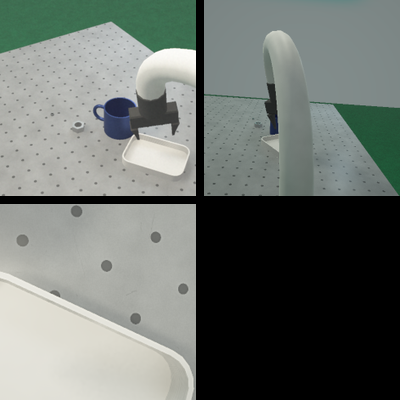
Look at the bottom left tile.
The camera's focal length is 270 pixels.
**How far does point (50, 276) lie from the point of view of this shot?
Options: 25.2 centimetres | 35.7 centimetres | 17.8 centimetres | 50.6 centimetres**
17.8 centimetres

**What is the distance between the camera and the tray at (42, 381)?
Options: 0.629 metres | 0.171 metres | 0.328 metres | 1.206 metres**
0.171 metres

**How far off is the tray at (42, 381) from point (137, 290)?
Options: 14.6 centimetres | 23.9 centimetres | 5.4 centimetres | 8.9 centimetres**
8.9 centimetres

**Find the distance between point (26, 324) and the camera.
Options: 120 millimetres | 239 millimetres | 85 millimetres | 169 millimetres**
169 millimetres

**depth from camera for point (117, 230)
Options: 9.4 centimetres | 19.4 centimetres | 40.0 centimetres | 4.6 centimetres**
19.4 centimetres

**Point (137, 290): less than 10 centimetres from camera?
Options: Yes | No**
No

